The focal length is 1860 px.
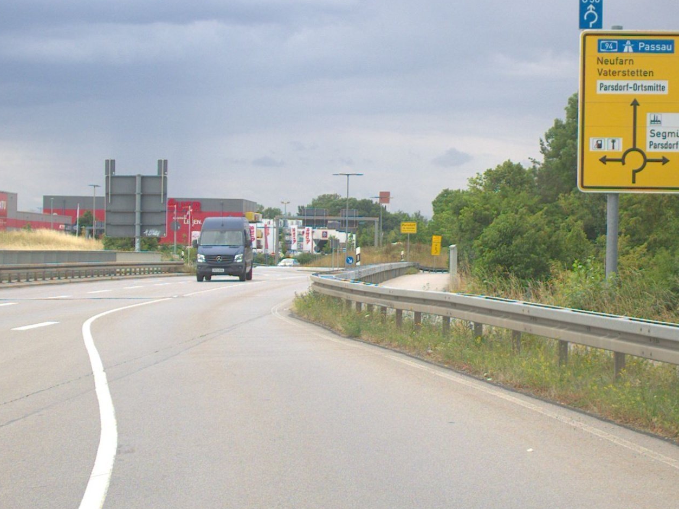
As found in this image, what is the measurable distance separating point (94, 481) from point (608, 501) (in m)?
3.16

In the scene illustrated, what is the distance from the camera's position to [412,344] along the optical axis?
83.5 ft

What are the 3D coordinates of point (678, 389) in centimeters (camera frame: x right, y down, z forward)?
(279, 110, 1532)

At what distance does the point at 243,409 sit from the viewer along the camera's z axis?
16.4m

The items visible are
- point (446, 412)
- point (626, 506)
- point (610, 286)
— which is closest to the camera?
point (626, 506)

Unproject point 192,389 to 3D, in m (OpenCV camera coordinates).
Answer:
(-1.48, 1.34, 18.60)

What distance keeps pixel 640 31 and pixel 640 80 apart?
2.82ft

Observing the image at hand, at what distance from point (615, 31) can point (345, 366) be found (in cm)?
1284

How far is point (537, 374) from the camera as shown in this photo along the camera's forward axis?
1902 cm

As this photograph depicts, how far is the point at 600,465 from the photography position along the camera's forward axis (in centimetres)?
1241

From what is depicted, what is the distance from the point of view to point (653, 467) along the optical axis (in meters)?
12.3

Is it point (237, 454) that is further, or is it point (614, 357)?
point (614, 357)

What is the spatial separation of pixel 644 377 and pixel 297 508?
28.5 feet

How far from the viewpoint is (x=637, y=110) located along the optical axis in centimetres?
3218

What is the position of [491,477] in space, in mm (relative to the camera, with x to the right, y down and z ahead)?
(967, 1410, 11842)

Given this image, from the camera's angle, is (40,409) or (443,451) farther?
(40,409)

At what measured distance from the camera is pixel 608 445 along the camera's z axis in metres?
13.5

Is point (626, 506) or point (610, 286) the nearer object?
point (626, 506)

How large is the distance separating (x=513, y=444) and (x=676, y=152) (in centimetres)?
1928

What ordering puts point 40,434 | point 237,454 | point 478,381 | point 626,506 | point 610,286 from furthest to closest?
point 610,286, point 478,381, point 40,434, point 237,454, point 626,506

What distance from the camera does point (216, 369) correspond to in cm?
2101

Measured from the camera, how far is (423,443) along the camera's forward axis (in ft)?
45.1

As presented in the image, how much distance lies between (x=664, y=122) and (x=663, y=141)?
319 millimetres
